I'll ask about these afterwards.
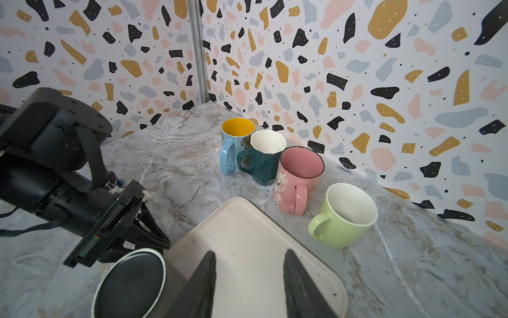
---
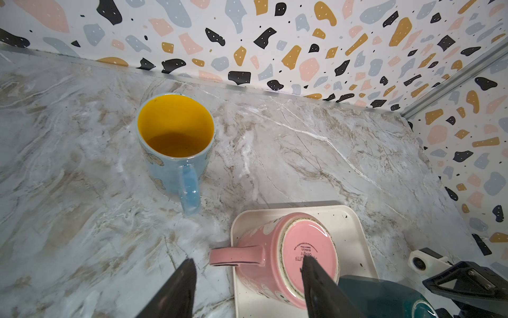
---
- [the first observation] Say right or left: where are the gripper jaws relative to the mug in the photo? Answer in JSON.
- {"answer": "left"}
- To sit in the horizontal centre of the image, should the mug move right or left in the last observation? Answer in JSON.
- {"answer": "right"}
